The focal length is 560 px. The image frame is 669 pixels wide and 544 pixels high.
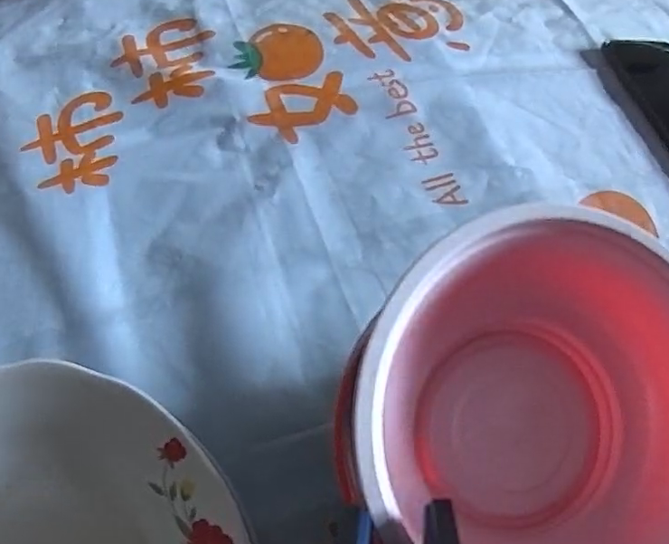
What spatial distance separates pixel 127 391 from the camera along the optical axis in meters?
0.18

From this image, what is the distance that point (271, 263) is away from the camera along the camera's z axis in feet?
0.85

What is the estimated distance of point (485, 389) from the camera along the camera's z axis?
173 millimetres

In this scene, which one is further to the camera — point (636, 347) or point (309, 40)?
point (309, 40)

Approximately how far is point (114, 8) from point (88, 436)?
0.32 m

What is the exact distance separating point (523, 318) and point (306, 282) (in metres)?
0.11

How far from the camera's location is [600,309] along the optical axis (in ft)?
0.52

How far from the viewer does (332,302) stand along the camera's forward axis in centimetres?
25.1

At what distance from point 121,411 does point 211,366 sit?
56mm

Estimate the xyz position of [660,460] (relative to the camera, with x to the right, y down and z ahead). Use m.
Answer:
(0.102, 0.056, 0.144)

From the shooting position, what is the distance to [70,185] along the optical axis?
0.917ft

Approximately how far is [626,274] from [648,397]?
41 millimetres

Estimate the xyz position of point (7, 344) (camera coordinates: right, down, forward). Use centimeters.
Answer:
(-16.3, 2.8, 23.9)

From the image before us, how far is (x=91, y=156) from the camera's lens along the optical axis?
11.36 inches

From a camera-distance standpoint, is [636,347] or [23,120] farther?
[23,120]

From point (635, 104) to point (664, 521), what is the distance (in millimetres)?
294

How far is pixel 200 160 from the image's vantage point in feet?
0.94

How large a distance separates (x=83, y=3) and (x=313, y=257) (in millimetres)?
298

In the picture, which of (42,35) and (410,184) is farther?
(42,35)

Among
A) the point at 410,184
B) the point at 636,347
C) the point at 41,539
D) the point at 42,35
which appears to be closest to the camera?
the point at 636,347

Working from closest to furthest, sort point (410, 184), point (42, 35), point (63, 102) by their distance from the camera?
point (410, 184), point (63, 102), point (42, 35)

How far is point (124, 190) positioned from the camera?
0.912 feet

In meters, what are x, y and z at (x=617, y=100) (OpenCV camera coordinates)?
(0.185, -0.125, 0.328)
